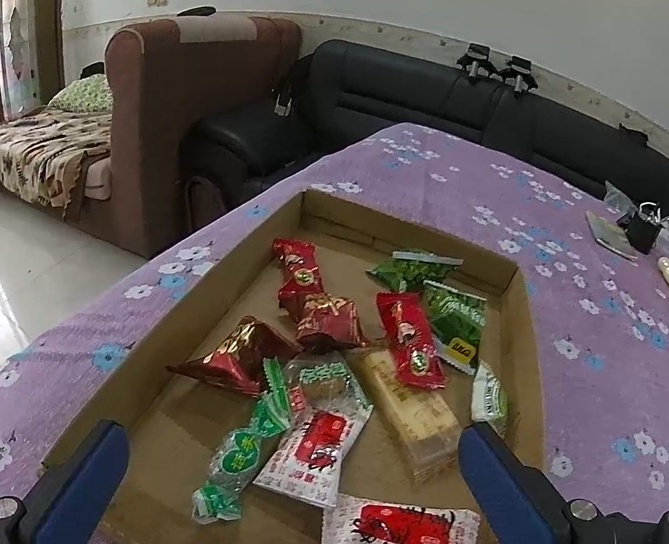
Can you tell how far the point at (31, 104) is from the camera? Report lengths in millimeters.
2184 millimeters
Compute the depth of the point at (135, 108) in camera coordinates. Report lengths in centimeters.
107.3 centimeters
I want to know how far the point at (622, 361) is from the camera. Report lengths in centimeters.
29.6 centimeters
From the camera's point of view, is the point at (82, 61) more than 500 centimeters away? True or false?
false
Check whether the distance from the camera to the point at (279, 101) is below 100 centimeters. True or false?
false
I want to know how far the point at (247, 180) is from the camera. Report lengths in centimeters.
128.5 centimeters
